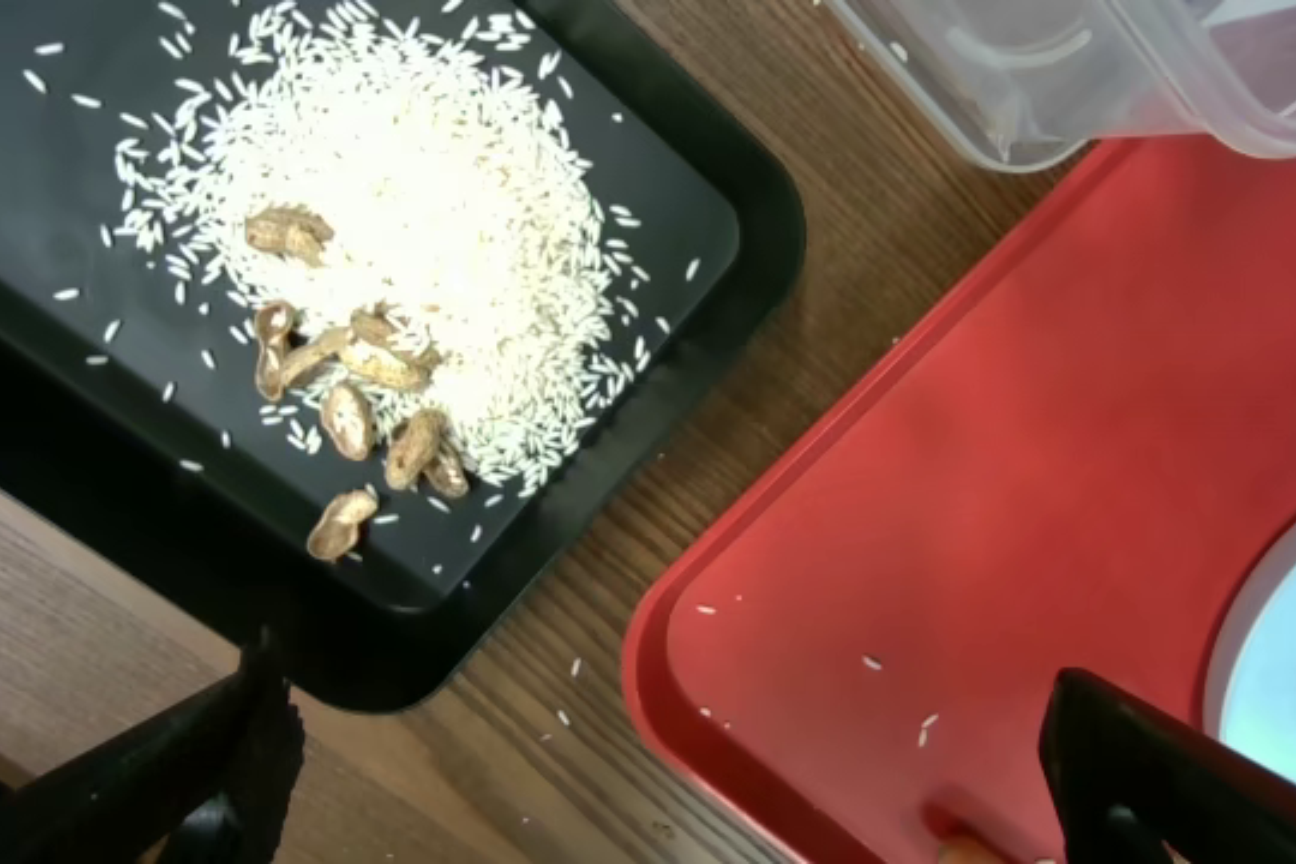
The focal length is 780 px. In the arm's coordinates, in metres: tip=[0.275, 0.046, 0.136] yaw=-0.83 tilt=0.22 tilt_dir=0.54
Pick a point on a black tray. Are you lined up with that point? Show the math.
Black tray: pixel (70, 433)
Spot straight below the gripper: (647, 449)
Offset right in the picture ≈ -0.164 m
Offset up in the picture ≈ 0.003 m
Picture right, in the arm's axes = (cos(yaw), sin(yaw)) = (cos(-0.83), sin(-0.83)) = (0.675, -0.738)
Picture up, in the arm's axes = (-sin(yaw), cos(yaw)) = (0.738, 0.675)
Move = offset right × picture right + offset up × picture up = -0.164 × (0.675, -0.738) + 0.003 × (0.738, 0.675) = (-0.108, 0.123) m
Target = tip + move = (0.275, 0.046) + (-0.108, 0.123) = (0.167, 0.169) m
Length of the move = √((-0.108)² + 0.123²) = 0.164 m
Lined up (within 0.02 m)? 0.164 ≥ 0.02, so no
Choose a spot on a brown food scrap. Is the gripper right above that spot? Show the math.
Brown food scrap: pixel (337, 536)
Spot straight below the gripper: (647, 449)
Offset right in the picture ≈ -0.095 m
Offset up in the picture ≈ -0.033 m
Picture right, in the arm's axes = (cos(yaw), sin(yaw)) = (cos(-0.83), sin(-0.83)) = (0.675, -0.738)
Picture up, in the arm's axes = (-sin(yaw), cos(yaw)) = (0.738, 0.675)
Move = offset right × picture right + offset up × picture up = -0.095 × (0.675, -0.738) + (-0.033) × (0.738, 0.675) = (-0.088, 0.048) m
Target = tip + move = (0.275, 0.046) + (-0.088, 0.048) = (0.187, 0.094) m
Length of the move = √((-0.088)² + 0.048²) = 0.100 m
Lined up (within 0.02 m)? 0.100 ≥ 0.02, so no
